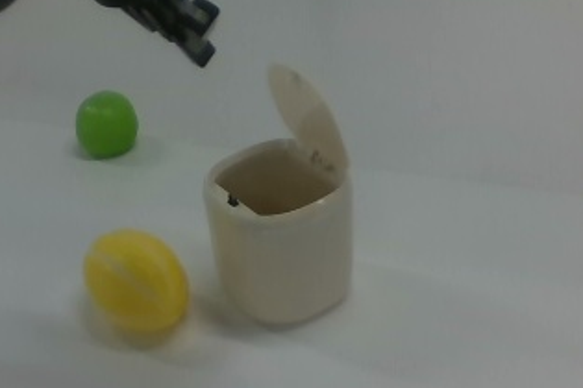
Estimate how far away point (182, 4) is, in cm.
87.2
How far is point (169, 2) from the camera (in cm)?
86.6
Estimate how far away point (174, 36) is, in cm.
92.5
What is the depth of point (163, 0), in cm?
86.5
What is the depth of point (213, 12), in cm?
87.5
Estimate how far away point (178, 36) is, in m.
0.925
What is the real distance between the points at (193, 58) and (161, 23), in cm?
6.7
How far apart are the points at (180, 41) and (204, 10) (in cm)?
6.3
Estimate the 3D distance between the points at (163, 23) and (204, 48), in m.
0.063
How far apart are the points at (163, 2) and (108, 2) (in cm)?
4.3
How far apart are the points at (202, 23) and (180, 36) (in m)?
0.058
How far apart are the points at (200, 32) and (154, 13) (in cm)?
4.4
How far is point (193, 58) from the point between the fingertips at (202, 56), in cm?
1.9
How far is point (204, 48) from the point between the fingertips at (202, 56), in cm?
2.3
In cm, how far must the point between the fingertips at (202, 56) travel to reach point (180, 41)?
5.2
